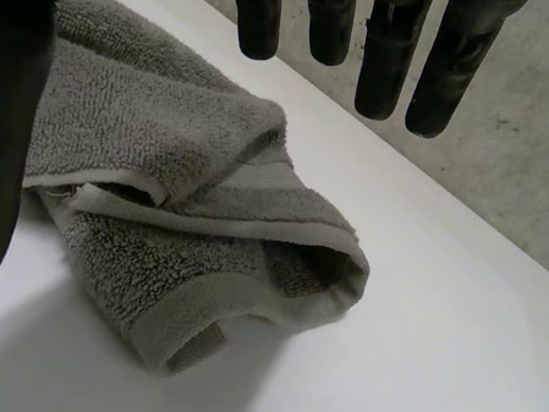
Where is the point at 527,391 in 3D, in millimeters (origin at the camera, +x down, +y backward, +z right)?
(137, -360, 186)

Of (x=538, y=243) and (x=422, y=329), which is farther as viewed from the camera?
(x=538, y=243)

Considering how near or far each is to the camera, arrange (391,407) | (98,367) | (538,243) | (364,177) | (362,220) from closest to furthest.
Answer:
1. (98,367)
2. (391,407)
3. (362,220)
4. (364,177)
5. (538,243)

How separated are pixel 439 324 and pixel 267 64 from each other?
1.387 feet

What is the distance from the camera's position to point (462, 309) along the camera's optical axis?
16.06 inches

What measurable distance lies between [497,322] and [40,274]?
385 mm

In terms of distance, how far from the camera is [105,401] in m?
0.16

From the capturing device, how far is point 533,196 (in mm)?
644

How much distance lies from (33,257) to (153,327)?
0.200 ft

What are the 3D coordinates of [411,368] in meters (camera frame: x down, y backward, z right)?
(0.098, -0.291, 0.082)

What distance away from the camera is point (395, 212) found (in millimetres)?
512

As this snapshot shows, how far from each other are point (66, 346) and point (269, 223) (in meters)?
0.10

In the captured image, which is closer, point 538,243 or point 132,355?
point 132,355

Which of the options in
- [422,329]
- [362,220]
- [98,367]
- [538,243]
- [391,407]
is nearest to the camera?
[98,367]

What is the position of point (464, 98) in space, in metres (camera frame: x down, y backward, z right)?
(-0.136, -0.638, 0.239)

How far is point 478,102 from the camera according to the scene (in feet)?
2.08

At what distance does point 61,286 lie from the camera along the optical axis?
18.1cm

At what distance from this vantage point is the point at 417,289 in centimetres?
39.1

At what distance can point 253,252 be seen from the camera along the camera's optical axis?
0.22m

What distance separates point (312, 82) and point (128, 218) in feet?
1.81

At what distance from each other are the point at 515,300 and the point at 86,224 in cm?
45.9

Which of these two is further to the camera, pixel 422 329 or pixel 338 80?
pixel 338 80

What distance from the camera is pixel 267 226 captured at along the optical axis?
0.722ft
